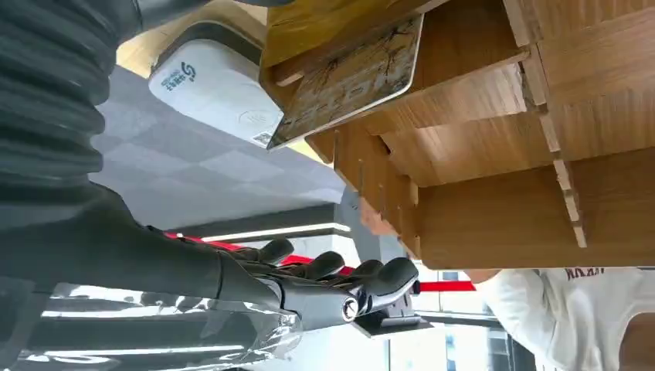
Depth reading at the spot at (396, 62)? Tell me briefly.
Estimated at 11.4 cm.

How far off is the spot at (439, 87) from whoever took this picture? Answer in a sentence.
I'd estimate 15.1 cm.

From the camera, how far is the spot at (637, 341)? Answer in a sentence.
I'd estimate 62.5 cm.

What's the distance from my viewpoint to the spot at (342, 80)? Answer in a sentence.
The depth is 13.1 cm.

How far into the scene is the spot at (402, 64), counting from the camera? Tell me briefly.
Roughly 11.0 cm.

For my depth test, please say which of the spot at (359, 184) and the spot at (372, 25) is the farther object. Answer in a sentence.
My answer is the spot at (359, 184).

what's the real distance the spot at (372, 25) to the spot at (439, 87)
Tell me briefly.
Roughly 4.1 cm.

distance the spot at (402, 64) and the spot at (637, 341)
Tell me briefly.
~82.8 cm

